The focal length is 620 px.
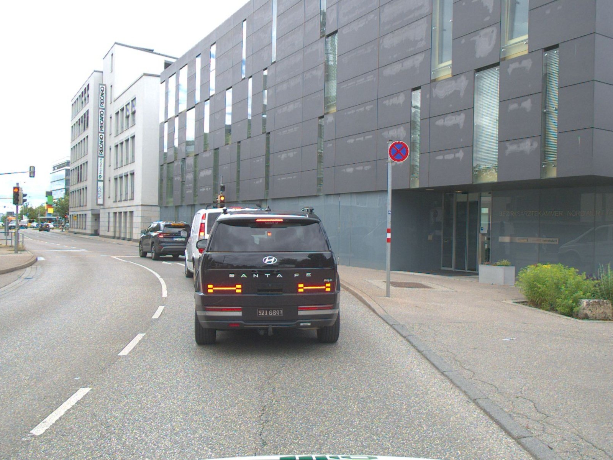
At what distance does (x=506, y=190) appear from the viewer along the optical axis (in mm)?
21047

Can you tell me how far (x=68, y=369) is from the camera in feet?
21.9

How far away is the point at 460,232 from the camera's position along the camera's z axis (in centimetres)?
2380

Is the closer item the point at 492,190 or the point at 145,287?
the point at 145,287

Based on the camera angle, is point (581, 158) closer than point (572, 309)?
No

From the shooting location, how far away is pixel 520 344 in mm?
7971

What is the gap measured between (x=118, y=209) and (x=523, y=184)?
54.2 metres

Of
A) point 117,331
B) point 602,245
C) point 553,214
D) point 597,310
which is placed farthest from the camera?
point 553,214

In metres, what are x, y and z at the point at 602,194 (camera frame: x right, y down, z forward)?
(8.64, -0.98, 18.23)

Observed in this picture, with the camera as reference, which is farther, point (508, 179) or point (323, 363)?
point (508, 179)

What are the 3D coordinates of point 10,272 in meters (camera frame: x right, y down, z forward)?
(-9.79, 1.34, 20.27)

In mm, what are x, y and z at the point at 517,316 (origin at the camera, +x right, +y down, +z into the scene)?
(3604, 1407, 10663)

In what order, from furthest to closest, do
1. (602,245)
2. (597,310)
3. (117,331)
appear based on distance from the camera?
(602,245)
(597,310)
(117,331)

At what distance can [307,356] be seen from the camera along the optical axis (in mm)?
7333

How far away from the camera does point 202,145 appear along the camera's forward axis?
4032cm

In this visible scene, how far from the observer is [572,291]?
37.2 feet

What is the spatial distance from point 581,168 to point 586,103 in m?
1.47

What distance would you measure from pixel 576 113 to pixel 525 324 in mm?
7512

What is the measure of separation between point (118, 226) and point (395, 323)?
59.7 metres

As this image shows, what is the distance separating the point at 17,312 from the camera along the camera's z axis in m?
11.4

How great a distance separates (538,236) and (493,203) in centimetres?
204

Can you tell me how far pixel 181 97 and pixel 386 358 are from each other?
1625 inches

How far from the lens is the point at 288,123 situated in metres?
29.3
